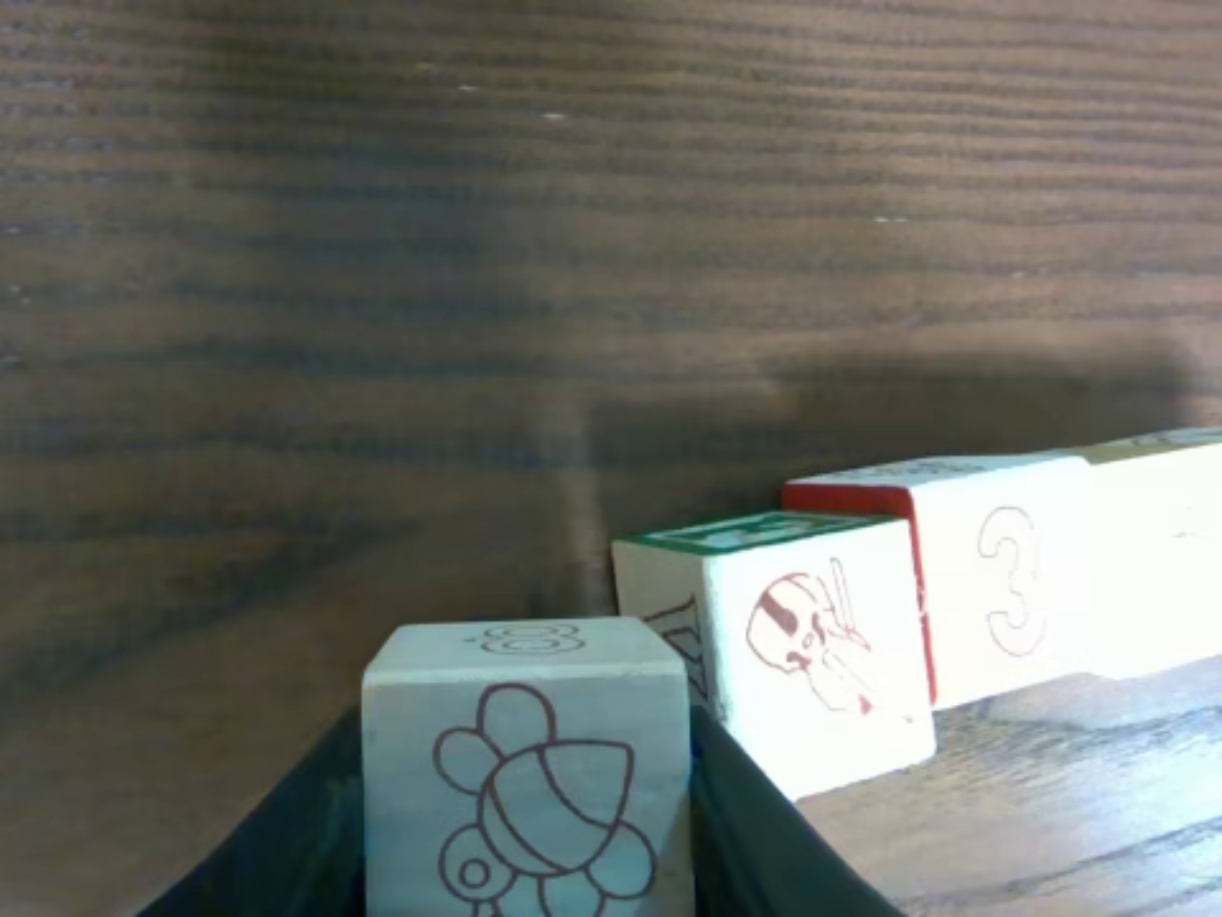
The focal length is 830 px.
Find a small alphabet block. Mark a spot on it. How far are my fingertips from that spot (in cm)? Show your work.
Where the fingertips would meet: pixel (518, 752), depth ≈ 9.5 cm
Small alphabet block: pixel (528, 711), depth ≈ 7.8 cm
Forward = object depth - fingertip depth = 7.8 - 9.5 = -1.7 cm
Right of the fingertips ≈ 0.1 cm
Down from the fingertips ≈ -1.0 cm
Distance = √(forward² + right² + down²) = √((-1.7)² + 0.1² + (-1.0)²) = 2.0 cm
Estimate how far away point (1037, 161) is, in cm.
15.1
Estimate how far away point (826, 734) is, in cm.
10.0
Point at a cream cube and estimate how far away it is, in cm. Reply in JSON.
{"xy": [991, 508], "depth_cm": 10.9}
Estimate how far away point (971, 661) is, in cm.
10.7
